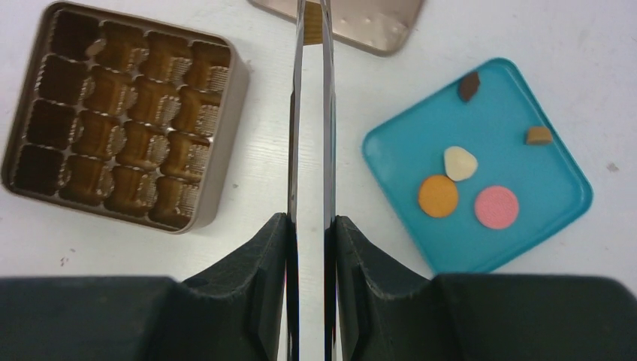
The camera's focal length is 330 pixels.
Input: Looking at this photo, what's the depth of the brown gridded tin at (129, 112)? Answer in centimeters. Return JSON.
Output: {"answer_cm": 33.4}
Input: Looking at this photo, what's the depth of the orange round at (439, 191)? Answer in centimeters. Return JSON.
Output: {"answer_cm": 33.0}
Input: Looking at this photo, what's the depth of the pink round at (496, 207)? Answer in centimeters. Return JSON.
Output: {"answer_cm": 33.2}
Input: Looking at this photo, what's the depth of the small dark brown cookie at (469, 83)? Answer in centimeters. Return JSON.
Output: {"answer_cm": 33.3}
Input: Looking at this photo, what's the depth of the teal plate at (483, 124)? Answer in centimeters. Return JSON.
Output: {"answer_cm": 34.1}
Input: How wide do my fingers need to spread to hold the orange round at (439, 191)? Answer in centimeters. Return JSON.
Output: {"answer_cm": 4.0}
